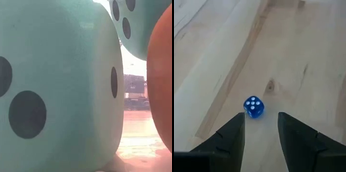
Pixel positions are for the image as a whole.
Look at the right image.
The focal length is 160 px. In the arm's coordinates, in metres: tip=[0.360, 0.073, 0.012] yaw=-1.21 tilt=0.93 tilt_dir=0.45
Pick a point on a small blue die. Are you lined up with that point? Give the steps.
Small blue die: pixel (254, 107)
Spot straight below the gripper: (263, 132)
Error right in the image ~ -0.008 m
Error up in the image ~ 0.017 m
Image right, in the arm's axes = (cos(yaw), sin(yaw)) = (cos(-1.21), sin(-1.21)) = (0.353, -0.936)
Image up, in the arm's axes = (-sin(yaw), cos(yaw)) = (0.936, 0.353)
Move = error right * image right + error up * image up = -0.008 * (0.353, -0.936) + 0.017 * (0.936, 0.353) = (0.013, 0.013) m
New position = tip + move = (0.360, 0.073) + (0.013, 0.013) = (0.373, 0.086) m
Distance to move = sqrt(0.013**2 + 0.013**2) = 0.018 m
Lined up (within 0.02 m)? 0.018 < 0.02, so yes
